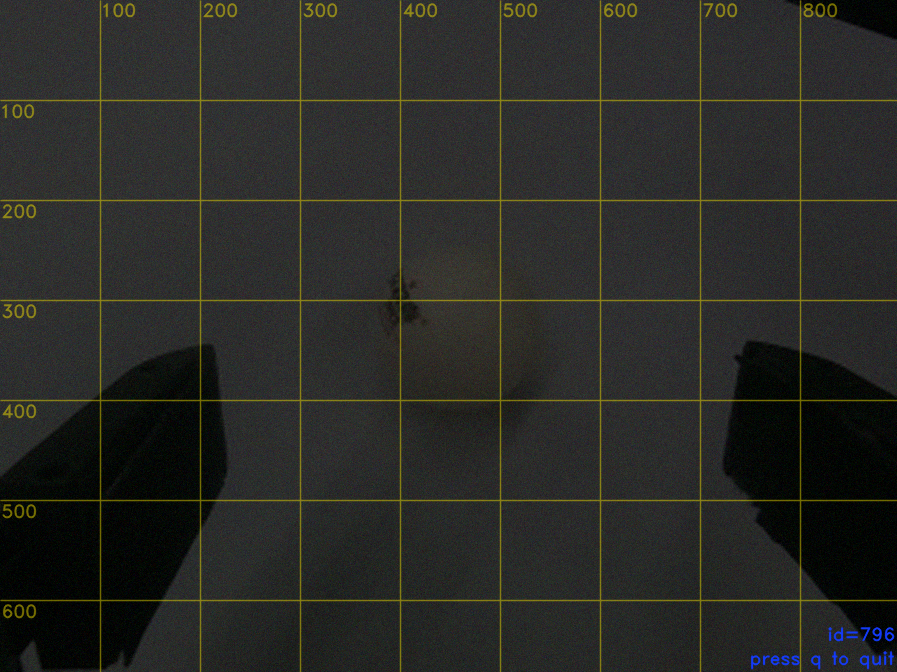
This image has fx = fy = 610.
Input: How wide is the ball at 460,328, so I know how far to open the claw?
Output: roughly 1.4 in
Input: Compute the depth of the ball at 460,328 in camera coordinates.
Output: roughly 5.2 in
